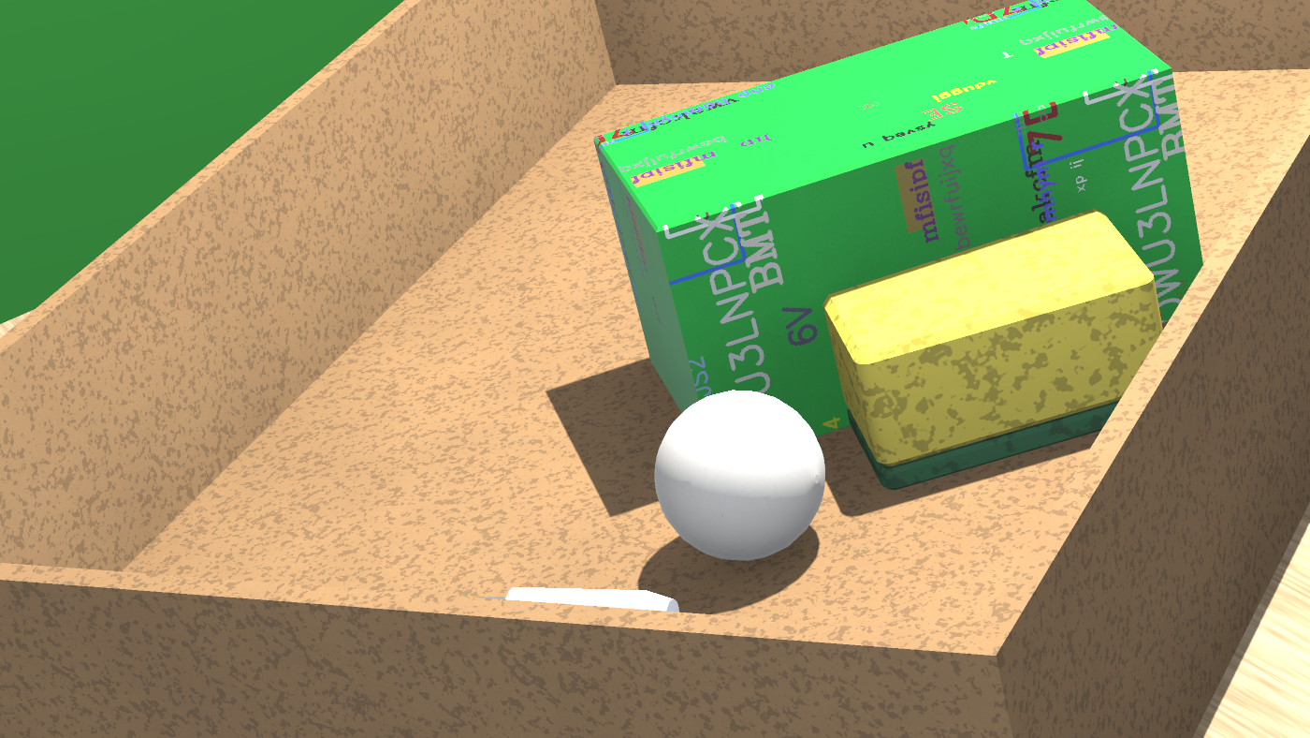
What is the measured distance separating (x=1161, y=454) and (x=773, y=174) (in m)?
0.168

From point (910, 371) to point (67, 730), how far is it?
0.211 m

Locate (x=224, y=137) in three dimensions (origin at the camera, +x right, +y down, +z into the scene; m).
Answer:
(-0.191, -0.103, 1.343)

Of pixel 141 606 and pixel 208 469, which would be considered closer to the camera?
pixel 141 606

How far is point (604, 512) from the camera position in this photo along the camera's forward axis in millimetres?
749

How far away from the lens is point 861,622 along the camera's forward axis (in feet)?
2.227

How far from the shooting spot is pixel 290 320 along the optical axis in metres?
0.841

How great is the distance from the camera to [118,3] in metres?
1.300

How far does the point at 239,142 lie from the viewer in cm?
82.5

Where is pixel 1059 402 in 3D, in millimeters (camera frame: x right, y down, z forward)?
(96, 8, 723)

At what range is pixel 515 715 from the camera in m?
0.587

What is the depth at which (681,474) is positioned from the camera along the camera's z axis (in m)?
0.695

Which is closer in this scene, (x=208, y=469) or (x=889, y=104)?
(x=889, y=104)

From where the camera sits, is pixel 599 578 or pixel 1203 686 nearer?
pixel 1203 686

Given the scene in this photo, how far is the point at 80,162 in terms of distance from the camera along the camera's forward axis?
131.4 cm

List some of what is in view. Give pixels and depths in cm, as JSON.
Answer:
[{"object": "ball", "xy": [739, 475], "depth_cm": 68.9}]

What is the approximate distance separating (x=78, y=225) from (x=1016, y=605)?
33.51 inches

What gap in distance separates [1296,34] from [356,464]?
0.991 ft
